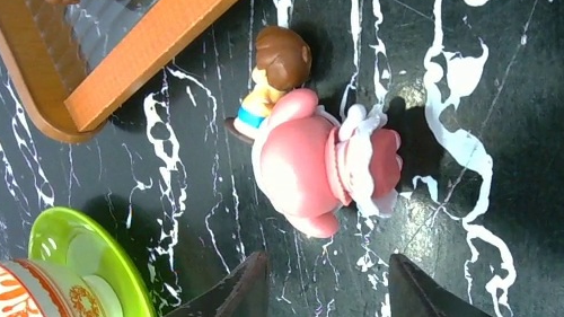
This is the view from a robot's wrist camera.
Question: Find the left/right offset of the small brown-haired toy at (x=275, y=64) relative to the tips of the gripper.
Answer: I'd say 2.1cm left.

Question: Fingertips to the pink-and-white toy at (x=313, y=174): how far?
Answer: Distance is 3.5cm.

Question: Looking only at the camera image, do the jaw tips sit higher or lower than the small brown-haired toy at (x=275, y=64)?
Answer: The jaw tips are lower in the camera image.

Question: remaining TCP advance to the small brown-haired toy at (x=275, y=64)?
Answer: That'd be 7.3cm.

